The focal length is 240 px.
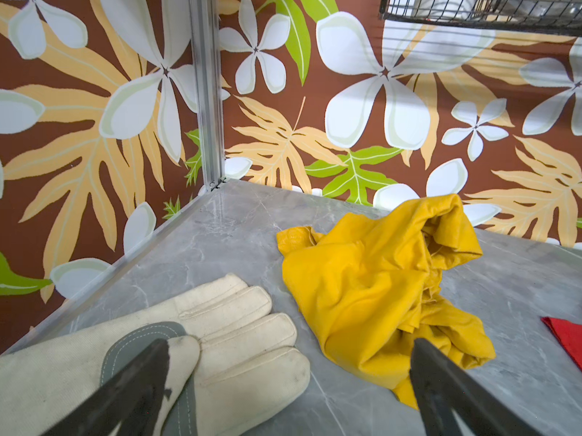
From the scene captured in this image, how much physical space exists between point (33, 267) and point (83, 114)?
0.166 meters

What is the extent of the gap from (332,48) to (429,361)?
1.508ft

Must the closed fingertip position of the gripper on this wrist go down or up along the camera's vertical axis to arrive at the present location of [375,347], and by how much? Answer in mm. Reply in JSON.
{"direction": "down", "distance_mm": 43}

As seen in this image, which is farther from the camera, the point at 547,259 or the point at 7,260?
the point at 547,259

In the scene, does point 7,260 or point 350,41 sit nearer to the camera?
point 7,260

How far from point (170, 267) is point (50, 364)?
0.427ft

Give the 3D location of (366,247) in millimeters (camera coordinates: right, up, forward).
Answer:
(82, -30, 266)

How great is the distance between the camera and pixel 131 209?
1.226 ft

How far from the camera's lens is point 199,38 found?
1.414ft

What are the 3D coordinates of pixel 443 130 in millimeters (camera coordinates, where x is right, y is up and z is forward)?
(270, 145, 433)

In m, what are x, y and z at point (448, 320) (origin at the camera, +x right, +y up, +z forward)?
(0.141, -0.086, 0.221)

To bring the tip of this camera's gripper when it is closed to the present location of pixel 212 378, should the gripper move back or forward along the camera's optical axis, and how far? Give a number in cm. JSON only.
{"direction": "forward", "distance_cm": 10.7}

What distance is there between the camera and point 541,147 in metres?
0.411

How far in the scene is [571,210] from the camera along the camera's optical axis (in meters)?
0.443

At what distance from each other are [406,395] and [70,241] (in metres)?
0.390

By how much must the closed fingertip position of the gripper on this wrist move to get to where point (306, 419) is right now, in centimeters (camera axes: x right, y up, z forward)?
(1.4, -10.0, 10.1)

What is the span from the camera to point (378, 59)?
40.8 cm

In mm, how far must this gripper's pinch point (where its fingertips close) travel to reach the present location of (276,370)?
131

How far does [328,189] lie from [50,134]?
44.1 cm

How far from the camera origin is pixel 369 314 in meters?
0.217

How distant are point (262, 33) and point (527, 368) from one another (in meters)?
0.560

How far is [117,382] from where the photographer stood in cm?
7.1

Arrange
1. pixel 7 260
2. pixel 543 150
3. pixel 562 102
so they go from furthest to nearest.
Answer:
pixel 543 150, pixel 562 102, pixel 7 260

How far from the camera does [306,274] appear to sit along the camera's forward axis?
0.255 m

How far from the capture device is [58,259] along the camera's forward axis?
28.3 centimetres

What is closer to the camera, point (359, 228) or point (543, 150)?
point (359, 228)

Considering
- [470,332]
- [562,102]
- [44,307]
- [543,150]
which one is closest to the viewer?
[470,332]
